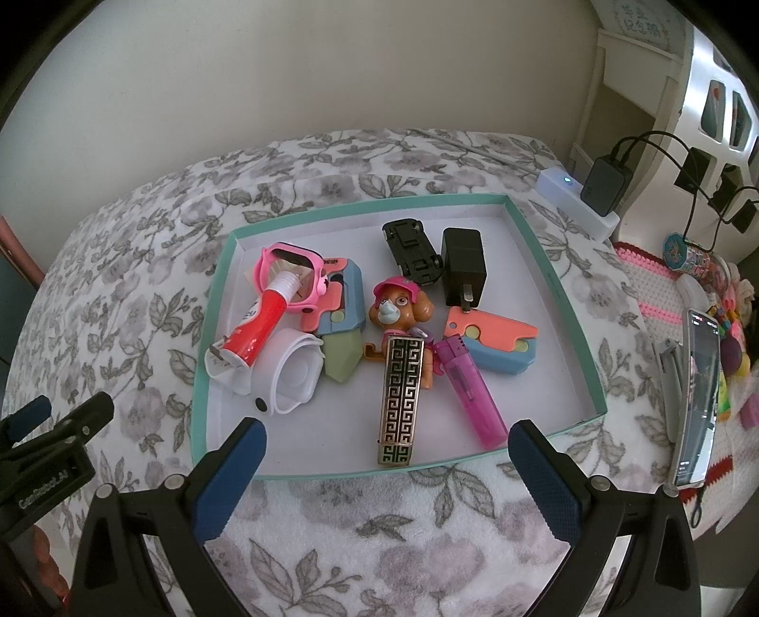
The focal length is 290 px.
Sweeping a ruler's edge bottom-to-top across the picture, which object does it meet first, the gold-and-black patterned bar at pixel 404,350 or the black charger plug at pixel 607,182? Answer: The gold-and-black patterned bar.
To make space for a caption beside the black toy car at pixel 417,260, away from the black charger plug at pixel 607,182, should the image be padded on the left or right edge? Answer: Left.
Counting the black charger plug at pixel 607,182 and the pink lighter at pixel 467,382, how many lie further right in the image than the pink lighter at pixel 467,382: one or none? Answer: One.
